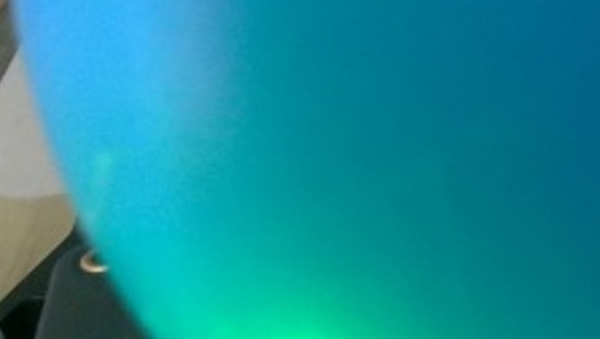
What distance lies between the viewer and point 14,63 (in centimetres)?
131.7

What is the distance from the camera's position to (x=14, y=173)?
44.57 inches

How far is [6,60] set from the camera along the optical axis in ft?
4.344

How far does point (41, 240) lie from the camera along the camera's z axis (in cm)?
45.4
